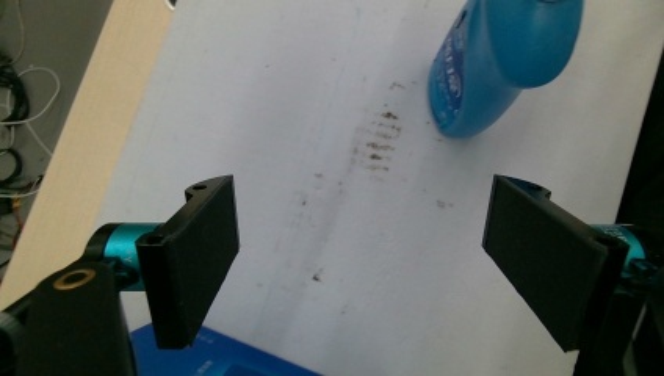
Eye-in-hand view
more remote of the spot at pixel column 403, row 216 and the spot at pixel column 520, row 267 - The spot at pixel column 403, row 216
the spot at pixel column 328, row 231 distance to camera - 34.4 cm
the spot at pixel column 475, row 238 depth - 33.4 cm
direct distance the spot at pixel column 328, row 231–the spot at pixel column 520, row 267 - 26.2 cm
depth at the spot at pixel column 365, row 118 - 35.3 cm
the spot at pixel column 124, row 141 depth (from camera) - 36.8 cm
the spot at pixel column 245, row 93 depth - 36.4 cm
